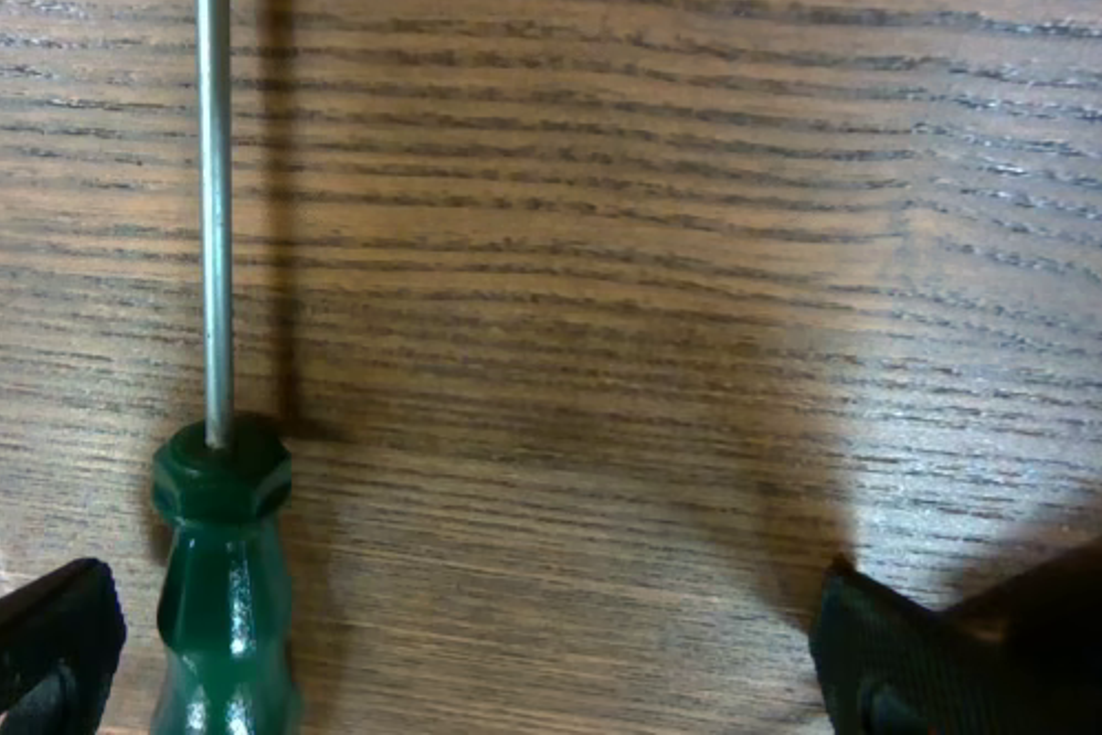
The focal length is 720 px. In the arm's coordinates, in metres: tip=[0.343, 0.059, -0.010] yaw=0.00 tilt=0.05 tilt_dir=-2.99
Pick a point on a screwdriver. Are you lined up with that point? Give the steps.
Screwdriver: at (230, 694)
Spot straight below the gripper: (462, 569)
Error right in the image ≈ -0.029 m
Error up in the image ≈ -0.008 m
Image right, in the arm's axes = (cos(yaw), sin(yaw)) = (cos(0.00), sin(0.00)) = (1.000, 0.000)
Image up, in the arm's axes = (-sin(yaw), cos(yaw)) = (0.000, 1.000)
Move = error right · image right + error up · image up = -0.029 · (1.000, 0.000) + (-0.008) · (0.000, 1.000) = (-0.029, -0.008) m
Goal = tip + move = (0.343, 0.059) + (-0.029, -0.008) = (0.314, 0.051) m
Distance to move = √((-0.029)² + (-0.008)²) = 0.030 m
Lined up (within 0.02 m)? 0.030 ≥ 0.02, so no
